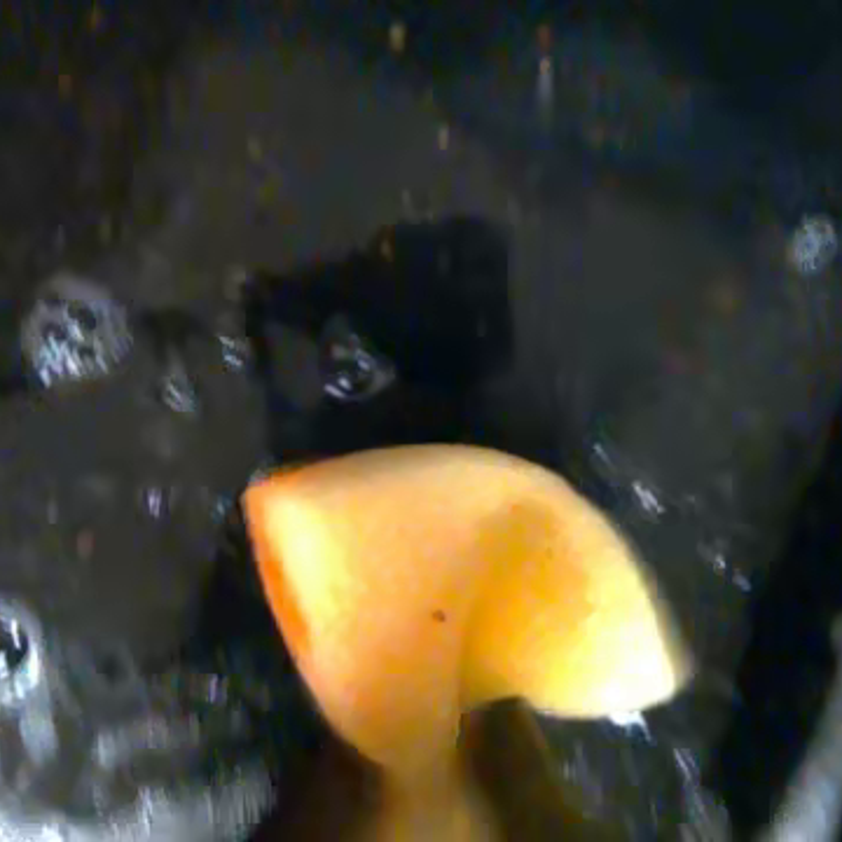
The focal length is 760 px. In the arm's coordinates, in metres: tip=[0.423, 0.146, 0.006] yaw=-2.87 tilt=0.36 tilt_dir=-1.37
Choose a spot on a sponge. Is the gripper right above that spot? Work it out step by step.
Sponge: at (457, 595)
Going straight down, the gripper lands at: (428, 690)
Gap right in the image ≈ 0.003 m
Gap up in the image ≈ 0.016 m
Image right, in the arm's axes = (cos(yaw), sin(yaw)) = (cos(-2.87), sin(-2.87)) = (-0.963, -0.268)
Image up, in the arm's axes = (-sin(yaw), cos(yaw)) = (0.268, -0.963)
Move = gap right × image right + gap up × image up = 0.003 × (-0.963, -0.268) + 0.016 × (0.268, -0.963) = (0.001, -0.016) m
Goal = tip + move = (0.423, 0.146) + (0.001, -0.016) = (0.424, 0.130) m
Distance to move = √(0.001² + (-0.016)²) = 0.016 m
Lined up (within 0.02 m)? 0.016 < 0.02, so yes
